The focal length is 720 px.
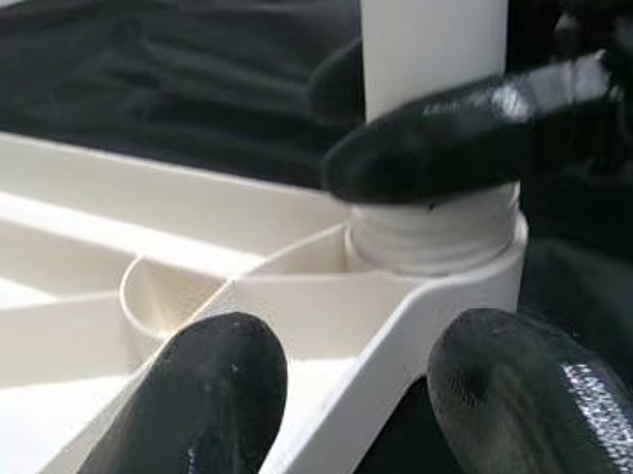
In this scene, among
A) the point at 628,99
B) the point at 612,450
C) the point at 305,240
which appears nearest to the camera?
the point at 612,450

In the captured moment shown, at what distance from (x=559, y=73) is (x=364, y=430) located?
9.8 cm

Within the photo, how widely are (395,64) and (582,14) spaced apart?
0.05 metres

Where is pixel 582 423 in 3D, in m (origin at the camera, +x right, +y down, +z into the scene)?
(0.024, 0.017, 0.064)

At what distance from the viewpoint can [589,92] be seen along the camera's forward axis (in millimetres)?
173

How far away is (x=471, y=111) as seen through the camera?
0.561 ft

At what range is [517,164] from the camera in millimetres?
176

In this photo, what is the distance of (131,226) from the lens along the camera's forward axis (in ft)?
0.94

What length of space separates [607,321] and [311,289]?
0.10 metres

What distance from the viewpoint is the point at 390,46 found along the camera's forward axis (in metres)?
0.18

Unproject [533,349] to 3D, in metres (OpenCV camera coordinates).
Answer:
(0.023, 0.012, 0.076)

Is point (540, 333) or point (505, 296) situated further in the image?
point (505, 296)

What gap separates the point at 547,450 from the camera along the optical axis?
0.211 ft

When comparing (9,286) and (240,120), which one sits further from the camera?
(240,120)

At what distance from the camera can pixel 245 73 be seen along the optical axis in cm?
42.2

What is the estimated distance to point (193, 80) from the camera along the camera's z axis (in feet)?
1.39

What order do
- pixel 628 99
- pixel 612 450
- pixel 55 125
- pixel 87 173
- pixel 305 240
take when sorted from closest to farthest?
pixel 612 450, pixel 628 99, pixel 305 240, pixel 87 173, pixel 55 125

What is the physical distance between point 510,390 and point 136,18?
1.737 feet

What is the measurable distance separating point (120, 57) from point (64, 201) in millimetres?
196

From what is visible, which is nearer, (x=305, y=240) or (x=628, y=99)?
(x=628, y=99)

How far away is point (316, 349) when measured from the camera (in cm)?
21.3

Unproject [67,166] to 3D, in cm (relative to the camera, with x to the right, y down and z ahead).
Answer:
(-10.4, -2.9, 30.2)

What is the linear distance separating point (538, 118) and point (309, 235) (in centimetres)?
9.3
